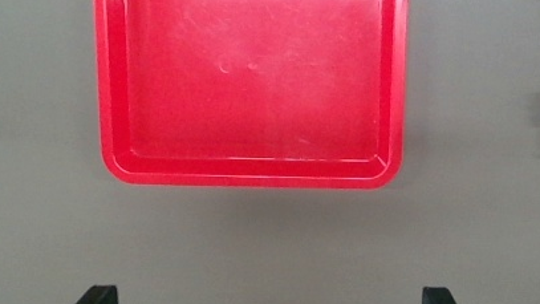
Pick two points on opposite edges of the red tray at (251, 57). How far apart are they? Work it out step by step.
True span: about 32.7 cm
Edge pixels: (99, 63), (404, 65)
Apparent span = sqrt((404 - 99)^2 + (65 - 63)^2) = 305 px
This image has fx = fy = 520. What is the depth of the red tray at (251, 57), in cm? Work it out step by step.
Depth = focal length * true span / apparent span = 520 * 32.7 / 305 = 55.8 cm
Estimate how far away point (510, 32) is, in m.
0.56
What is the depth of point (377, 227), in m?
0.60
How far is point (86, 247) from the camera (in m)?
0.62
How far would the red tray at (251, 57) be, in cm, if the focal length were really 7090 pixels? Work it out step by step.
Depth = focal length * true span / apparent span = 7090 * 32.7 / 305 = 760.1 cm
